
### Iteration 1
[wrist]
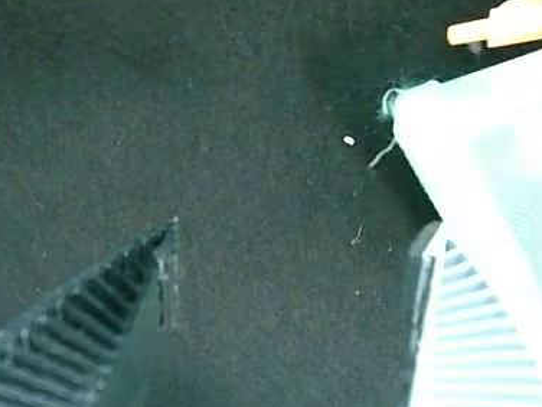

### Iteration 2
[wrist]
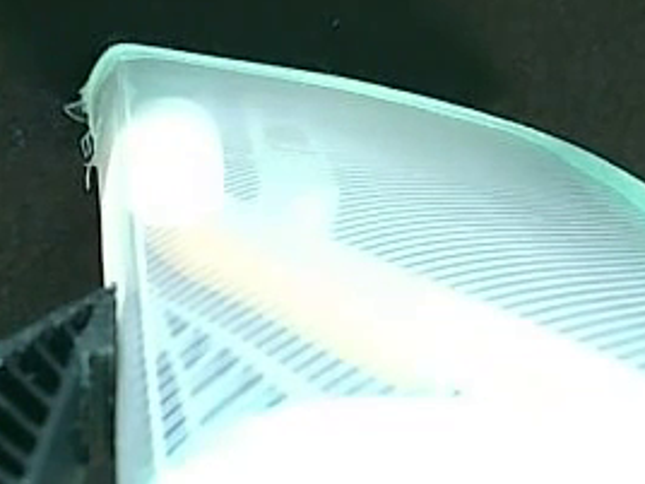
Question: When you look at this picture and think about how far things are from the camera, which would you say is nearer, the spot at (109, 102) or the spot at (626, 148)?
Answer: the spot at (109, 102)

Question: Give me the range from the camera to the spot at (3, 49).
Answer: 21.4 cm

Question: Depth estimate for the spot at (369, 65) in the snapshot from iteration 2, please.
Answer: 22.9 cm

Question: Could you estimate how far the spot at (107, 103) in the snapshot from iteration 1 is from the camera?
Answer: 19.7 cm

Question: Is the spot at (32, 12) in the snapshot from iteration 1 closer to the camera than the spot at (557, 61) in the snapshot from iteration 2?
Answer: yes

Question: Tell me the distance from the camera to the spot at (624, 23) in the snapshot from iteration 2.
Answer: 23.9 cm

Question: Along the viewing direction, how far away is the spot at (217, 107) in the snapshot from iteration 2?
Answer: 20.3 cm

